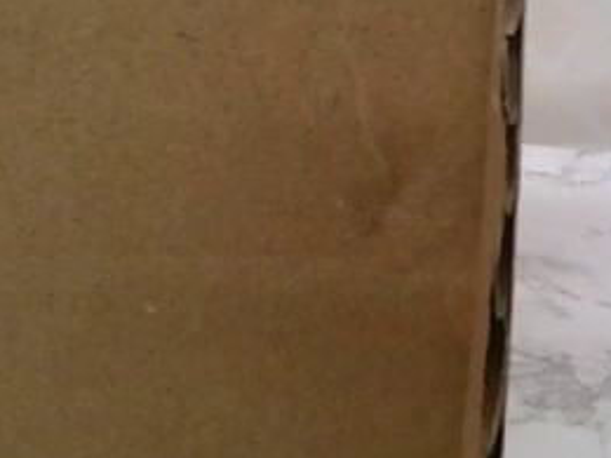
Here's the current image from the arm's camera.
Input: So how far away from us is the point at (x=43, y=341) in this picture? Roughly is fine. Write numbers in words.
Output: eleven centimetres
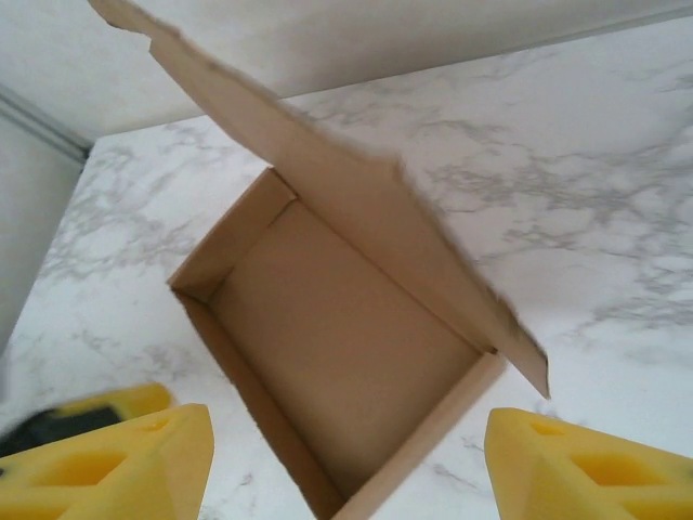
Input: So how far away from us is the point at (x=364, y=113) in this picture? Roughly is fine. Write numbers in words.
Output: forty-seven centimetres
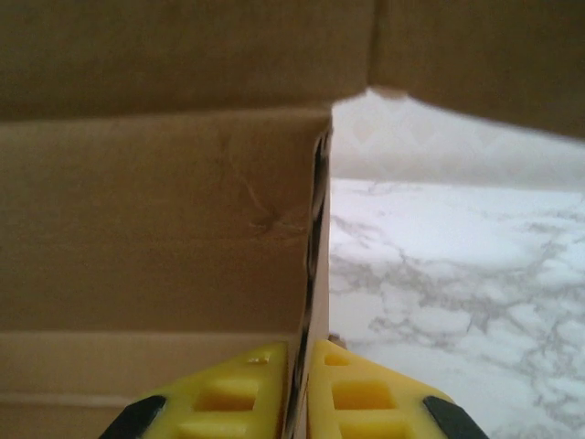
Input: So how far away from us is the point at (x=517, y=368) in this picture? Roughly is fine. Write numbers in words.
Output: twenty-one centimetres
